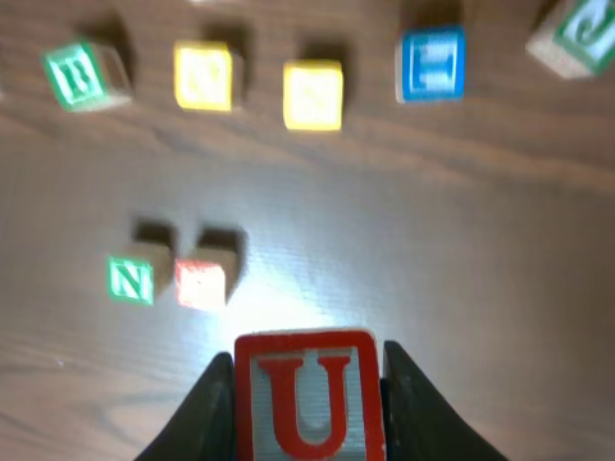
how far is the spot at (163, 400) from the spot at (244, 301) in real life
Give it in centimetres. Round it. Write numbers in words. -> eleven centimetres
Does the spot at (313, 423) appear closer to the camera than the spot at (163, 400) in this picture? -> yes
i need the depth for the spot at (426, 338)
Give it in centimetres. Round it. Write numbers in words. -> twenty-eight centimetres
What's the distance to the spot at (461, 44) from the camera position (centimetres)? Round it. Write numbers in words. -> twenty centimetres
How far does the spot at (461, 44) sit from the spot at (313, 423) (centimetres)? Round it. Write numbers in words. -> nineteen centimetres
The spot at (410, 185) is how far from the spot at (159, 156) (centimetres)? Round it. Write numbers in words. -> sixteen centimetres
Estimate the camera's range to the spot at (410, 185). Give it in centimetres. Round it. Write numbers in words. -> twenty-six centimetres
Camera distance of the spot at (244, 301) (centimetres)? Round it. Write numbers in words. -> twenty-nine centimetres
